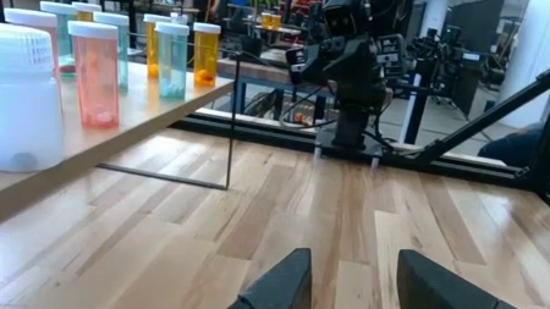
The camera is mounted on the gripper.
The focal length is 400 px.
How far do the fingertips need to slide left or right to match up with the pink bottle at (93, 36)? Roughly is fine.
146 millimetres left
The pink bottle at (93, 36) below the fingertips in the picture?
no
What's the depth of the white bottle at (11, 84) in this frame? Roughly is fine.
~166 millimetres
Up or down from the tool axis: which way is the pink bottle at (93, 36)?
up
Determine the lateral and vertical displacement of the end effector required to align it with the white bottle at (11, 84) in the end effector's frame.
144 millimetres left, 45 millimetres up
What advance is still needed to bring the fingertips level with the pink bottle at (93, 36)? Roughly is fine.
~150 millimetres
